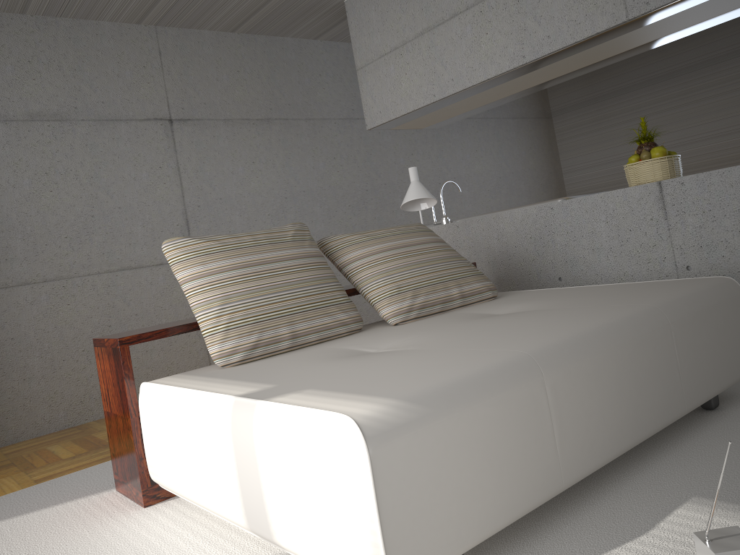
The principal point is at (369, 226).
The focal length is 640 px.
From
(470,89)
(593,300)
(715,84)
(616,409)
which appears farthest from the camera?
(715,84)

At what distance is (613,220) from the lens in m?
3.91

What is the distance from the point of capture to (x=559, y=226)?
4216mm

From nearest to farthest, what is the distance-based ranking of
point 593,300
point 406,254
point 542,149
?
point 593,300 < point 406,254 < point 542,149

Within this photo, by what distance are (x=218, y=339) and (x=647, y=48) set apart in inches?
140

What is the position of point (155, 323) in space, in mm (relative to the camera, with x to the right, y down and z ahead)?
(-1743, 786, 5178)

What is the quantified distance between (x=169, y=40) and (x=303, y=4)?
121cm

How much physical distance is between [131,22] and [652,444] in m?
4.98

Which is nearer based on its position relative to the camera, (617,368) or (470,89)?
(617,368)

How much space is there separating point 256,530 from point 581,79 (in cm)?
784

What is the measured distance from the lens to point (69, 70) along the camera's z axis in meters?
5.04

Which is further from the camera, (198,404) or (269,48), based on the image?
(269,48)

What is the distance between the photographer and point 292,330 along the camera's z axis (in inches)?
111

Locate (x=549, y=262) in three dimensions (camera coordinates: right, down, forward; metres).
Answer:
(1.21, 0.24, 4.31)

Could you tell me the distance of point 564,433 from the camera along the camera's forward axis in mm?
1907

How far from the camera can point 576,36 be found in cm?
397

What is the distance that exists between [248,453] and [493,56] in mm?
3426

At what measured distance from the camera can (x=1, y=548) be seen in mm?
2489

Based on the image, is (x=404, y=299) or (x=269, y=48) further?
(x=269, y=48)

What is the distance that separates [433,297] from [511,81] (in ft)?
7.14

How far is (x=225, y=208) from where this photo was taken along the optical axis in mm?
5702

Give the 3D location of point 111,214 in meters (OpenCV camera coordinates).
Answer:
(-2.06, -0.10, 5.09)

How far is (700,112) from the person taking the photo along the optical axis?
290 inches
